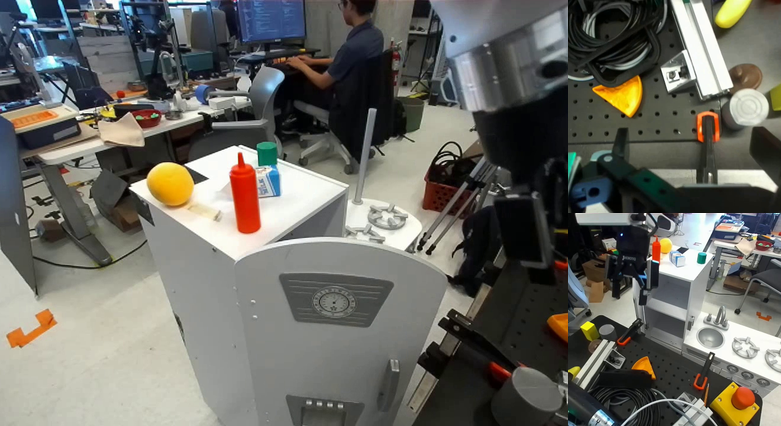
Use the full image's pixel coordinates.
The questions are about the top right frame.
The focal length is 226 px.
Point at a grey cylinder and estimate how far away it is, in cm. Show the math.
Location: (748, 107)
Opposite edges: (740, 89), (748, 126)
Size in pixels = sqrt((748 - 740)^2 + (126 - 89)^2) = 38 px
Physical size: about 4.3 cm
Distance from the camera = focal length * physical size / size in pixels = 226 * 4.3 / 38 = 25.6 cm
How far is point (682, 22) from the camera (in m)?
0.30
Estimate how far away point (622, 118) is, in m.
0.33
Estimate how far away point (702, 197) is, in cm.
8.8
